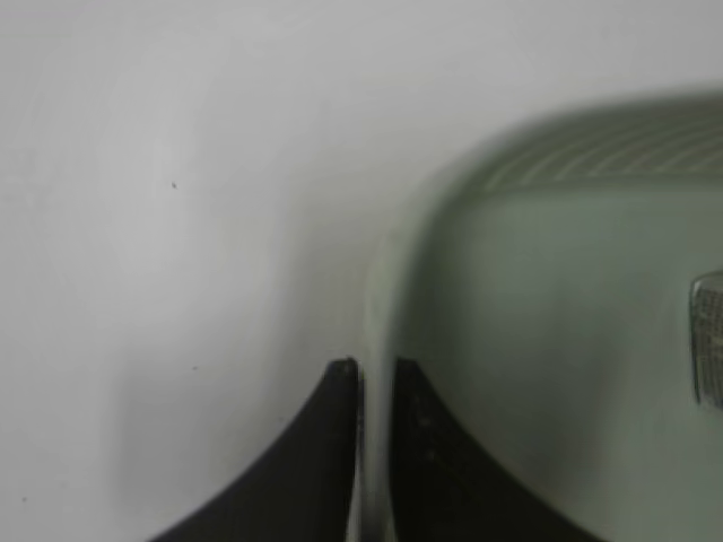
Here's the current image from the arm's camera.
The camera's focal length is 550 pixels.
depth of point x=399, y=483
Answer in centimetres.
9.3 centimetres
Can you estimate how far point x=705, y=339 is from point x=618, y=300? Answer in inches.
1.1 inches
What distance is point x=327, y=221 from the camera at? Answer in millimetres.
163 millimetres
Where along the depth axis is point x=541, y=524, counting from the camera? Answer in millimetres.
65 millimetres
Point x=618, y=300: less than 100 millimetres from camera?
no
